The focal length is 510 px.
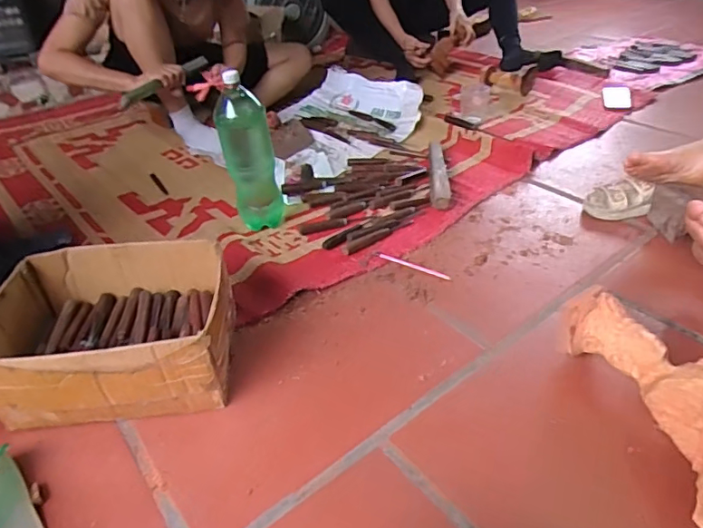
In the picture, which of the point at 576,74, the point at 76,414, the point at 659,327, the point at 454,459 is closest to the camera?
the point at 454,459

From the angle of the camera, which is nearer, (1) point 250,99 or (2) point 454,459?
(2) point 454,459

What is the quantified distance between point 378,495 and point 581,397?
32.2cm

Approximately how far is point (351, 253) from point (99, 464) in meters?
0.589

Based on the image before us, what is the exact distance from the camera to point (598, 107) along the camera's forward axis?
67.35 inches

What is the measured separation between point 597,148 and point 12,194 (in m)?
1.681

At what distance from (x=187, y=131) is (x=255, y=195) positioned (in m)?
0.664

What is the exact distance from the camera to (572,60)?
211.5 cm

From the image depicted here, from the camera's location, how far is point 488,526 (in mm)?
601

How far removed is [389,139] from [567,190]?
0.567 metres

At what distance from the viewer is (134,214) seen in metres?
1.379

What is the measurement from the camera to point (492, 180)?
1312 millimetres

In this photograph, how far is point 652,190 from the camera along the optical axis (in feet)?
3.639

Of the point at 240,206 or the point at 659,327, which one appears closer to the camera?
the point at 659,327

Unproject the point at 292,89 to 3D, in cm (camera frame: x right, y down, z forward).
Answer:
(-22.9, -67.3, 197.7)

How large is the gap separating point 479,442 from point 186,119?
137.7cm

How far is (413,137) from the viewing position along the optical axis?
5.195ft

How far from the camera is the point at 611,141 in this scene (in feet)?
4.874

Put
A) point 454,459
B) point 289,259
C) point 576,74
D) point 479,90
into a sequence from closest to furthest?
point 454,459
point 289,259
point 479,90
point 576,74

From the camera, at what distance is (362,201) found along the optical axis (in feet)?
4.079

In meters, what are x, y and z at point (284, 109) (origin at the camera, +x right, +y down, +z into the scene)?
(-0.255, -0.584, 1.935)

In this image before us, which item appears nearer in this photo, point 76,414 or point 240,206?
point 76,414

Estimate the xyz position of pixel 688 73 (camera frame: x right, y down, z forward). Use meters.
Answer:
(1.254, -0.711, 1.908)
